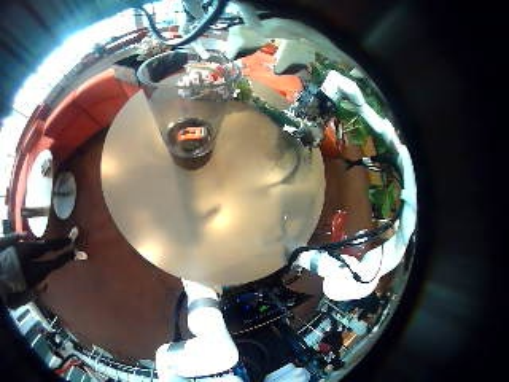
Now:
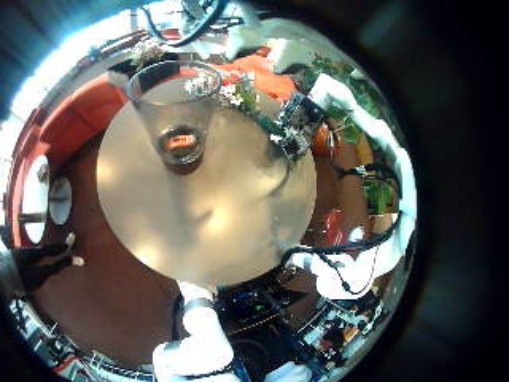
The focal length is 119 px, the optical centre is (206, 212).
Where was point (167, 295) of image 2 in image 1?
[171, 292]
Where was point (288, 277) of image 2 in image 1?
[293, 278]
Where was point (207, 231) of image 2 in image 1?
[214, 228]
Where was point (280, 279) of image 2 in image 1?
[285, 280]
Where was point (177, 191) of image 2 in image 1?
[184, 187]
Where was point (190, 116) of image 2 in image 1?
[201, 108]
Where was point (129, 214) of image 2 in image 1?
[134, 209]
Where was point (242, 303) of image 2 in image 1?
[246, 303]
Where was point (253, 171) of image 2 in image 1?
[264, 164]
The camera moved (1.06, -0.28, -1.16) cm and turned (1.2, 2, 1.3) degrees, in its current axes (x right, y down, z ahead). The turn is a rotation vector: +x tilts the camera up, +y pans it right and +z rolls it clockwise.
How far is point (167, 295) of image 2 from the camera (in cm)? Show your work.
Same point in image 1: (171, 292)
Lens distortion: too large to triangulate
Depth ≈ 106.0 cm
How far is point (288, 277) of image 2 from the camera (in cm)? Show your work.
Same point in image 1: (293, 278)
Lens distortion: too large to triangulate
Depth ≈ 45.4 cm
